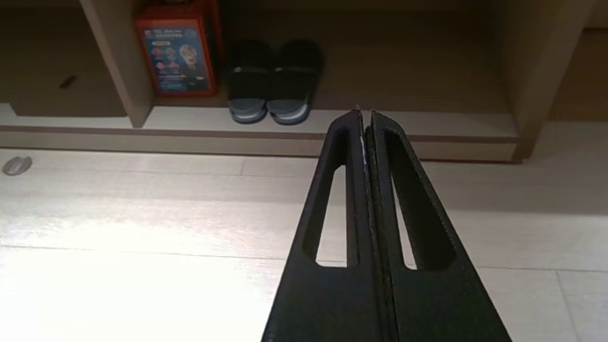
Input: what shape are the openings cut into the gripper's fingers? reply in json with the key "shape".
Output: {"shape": "long and narrow, tapering toward the tip"}
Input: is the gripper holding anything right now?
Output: no, its black fingers are closed together with nothing between them.
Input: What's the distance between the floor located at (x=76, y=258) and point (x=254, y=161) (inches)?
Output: about 15.2in
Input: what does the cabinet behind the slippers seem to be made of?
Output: it looks like it's made of wood or a wood-look board.
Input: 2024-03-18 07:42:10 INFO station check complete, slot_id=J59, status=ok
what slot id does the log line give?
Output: slot id J59
